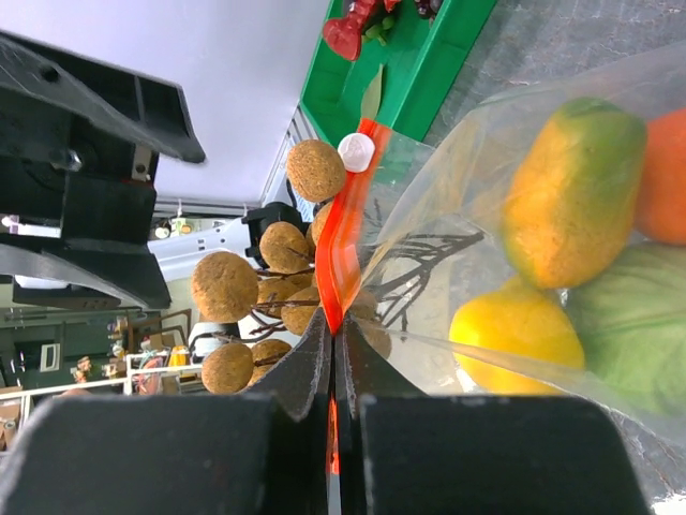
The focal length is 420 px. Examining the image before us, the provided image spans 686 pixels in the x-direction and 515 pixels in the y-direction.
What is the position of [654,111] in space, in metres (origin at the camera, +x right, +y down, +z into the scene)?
(0.215, -0.101, 0.285)

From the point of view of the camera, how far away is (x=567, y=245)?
24.7 cm

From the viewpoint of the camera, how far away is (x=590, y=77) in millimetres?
325

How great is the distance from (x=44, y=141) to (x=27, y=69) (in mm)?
45

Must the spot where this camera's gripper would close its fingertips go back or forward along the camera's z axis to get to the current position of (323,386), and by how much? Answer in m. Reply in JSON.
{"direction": "back", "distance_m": 0.067}

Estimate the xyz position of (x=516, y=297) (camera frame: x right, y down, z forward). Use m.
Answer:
(0.111, 0.025, 0.264)

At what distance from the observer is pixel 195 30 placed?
638mm

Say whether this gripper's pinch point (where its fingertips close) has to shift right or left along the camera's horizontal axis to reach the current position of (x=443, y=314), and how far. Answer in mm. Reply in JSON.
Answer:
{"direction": "right", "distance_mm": 66}

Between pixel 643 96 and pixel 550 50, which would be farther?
pixel 550 50

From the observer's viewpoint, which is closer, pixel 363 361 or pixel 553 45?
pixel 363 361

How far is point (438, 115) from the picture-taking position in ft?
1.563

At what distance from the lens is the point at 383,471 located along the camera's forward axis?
3.1cm

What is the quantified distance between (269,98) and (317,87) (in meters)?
0.167

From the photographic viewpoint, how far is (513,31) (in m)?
0.390

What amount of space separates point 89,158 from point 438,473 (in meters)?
0.280

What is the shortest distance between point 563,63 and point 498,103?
0.059 meters

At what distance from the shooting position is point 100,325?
3.511 metres

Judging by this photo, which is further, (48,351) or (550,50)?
(48,351)

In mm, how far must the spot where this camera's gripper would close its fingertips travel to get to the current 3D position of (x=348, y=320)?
22

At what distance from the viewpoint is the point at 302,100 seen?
64.4cm

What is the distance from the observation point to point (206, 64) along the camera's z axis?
0.686 m

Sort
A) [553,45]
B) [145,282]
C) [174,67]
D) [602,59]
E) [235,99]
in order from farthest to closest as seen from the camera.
[235,99] > [174,67] > [553,45] > [602,59] > [145,282]

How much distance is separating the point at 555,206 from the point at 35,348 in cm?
400.8

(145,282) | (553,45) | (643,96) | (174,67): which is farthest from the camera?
(174,67)

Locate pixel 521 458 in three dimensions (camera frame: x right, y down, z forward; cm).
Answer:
(1.4, 1.5, 3.1)

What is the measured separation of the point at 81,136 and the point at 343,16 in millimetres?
395

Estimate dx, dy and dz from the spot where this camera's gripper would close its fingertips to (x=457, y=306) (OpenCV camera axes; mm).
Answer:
(75, 9, 116)
